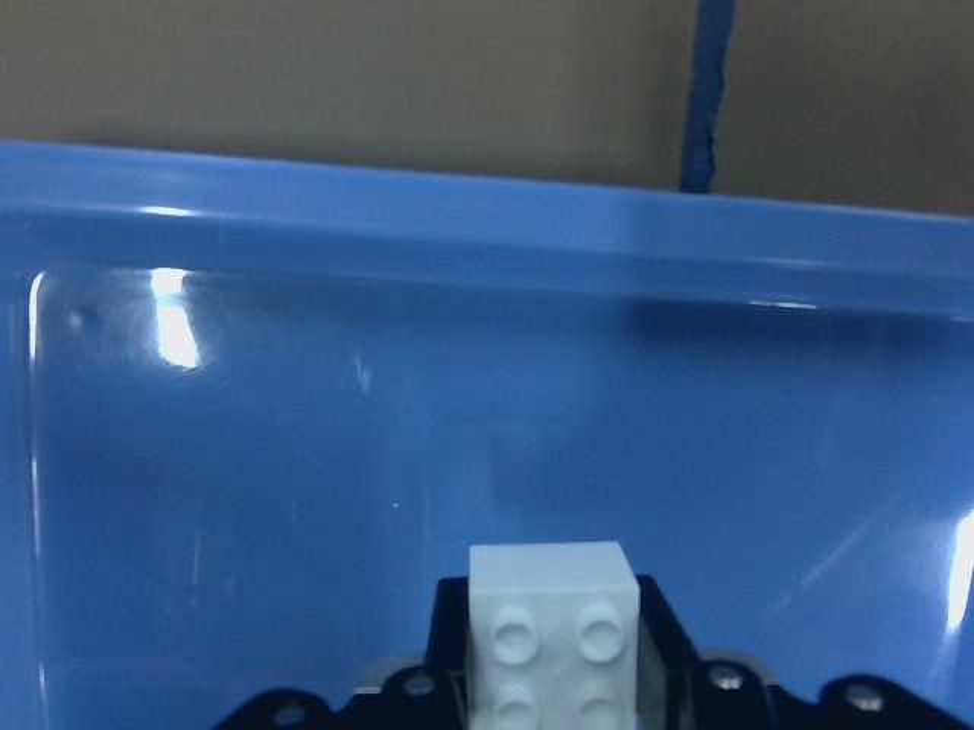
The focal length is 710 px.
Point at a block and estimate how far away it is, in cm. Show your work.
Location: (553, 607)
Edges: (471, 635), (636, 635)
Size in the image = 636 - 471 = 165 px
Real size ~ 3.2 cm
Depth = focal length * real size / size in the image = 710 * 3.2 / 165 = 13.8 cm
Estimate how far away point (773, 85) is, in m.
0.187
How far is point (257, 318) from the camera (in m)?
0.180
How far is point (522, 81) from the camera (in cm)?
18.0
